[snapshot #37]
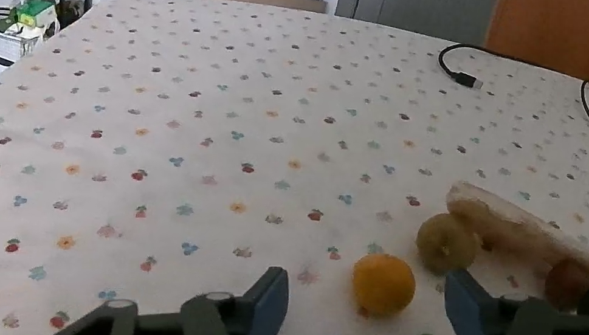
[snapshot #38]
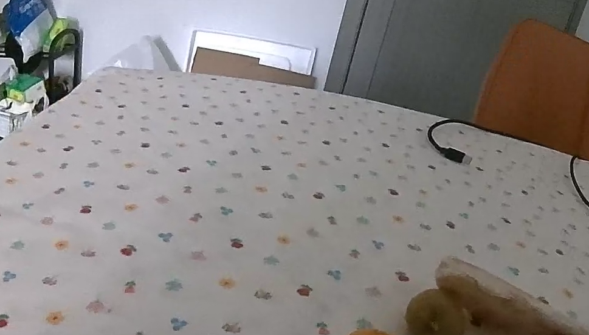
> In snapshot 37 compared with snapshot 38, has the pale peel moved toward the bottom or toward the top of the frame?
toward the top
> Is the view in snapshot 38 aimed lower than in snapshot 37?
no
